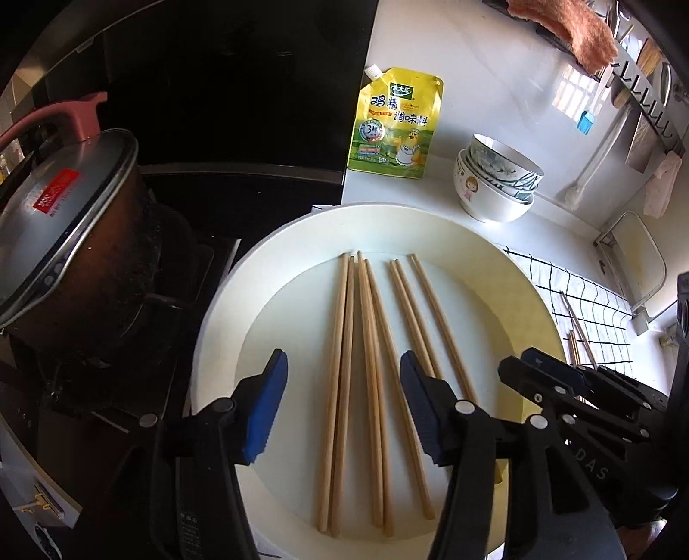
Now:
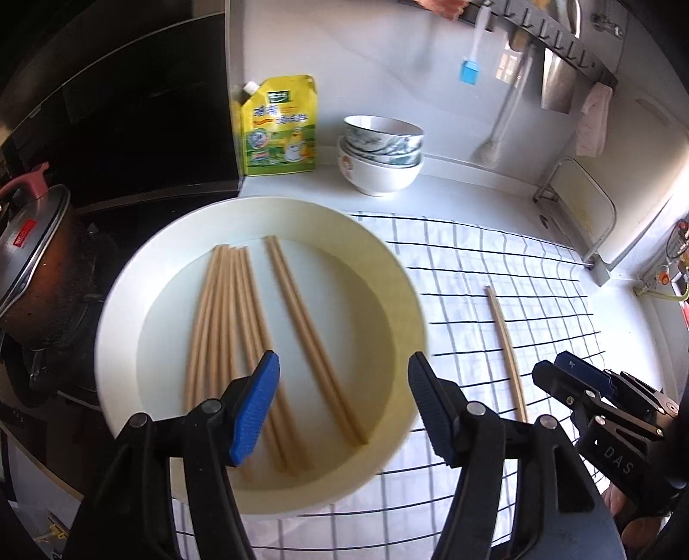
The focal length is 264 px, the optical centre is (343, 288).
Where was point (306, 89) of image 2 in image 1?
[432, 91]
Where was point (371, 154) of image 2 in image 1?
[501, 183]
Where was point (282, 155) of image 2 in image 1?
[393, 155]
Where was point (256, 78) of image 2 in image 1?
[378, 62]
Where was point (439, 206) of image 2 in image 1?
[529, 241]
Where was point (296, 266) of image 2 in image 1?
[437, 293]
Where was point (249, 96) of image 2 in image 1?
[369, 80]
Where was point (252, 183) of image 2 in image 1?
[354, 179]
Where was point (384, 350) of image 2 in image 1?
[514, 391]
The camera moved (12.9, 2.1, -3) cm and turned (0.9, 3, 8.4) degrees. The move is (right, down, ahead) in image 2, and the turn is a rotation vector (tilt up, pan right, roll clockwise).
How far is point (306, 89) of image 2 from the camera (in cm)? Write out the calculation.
In image 1: (432, 91)
Lens distortion: too large to triangulate
Depth by eye ≈ 32.9 cm
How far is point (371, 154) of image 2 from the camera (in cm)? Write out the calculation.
In image 1: (501, 183)
Lens distortion: too large to triangulate
Depth by eye ≈ 31.9 cm
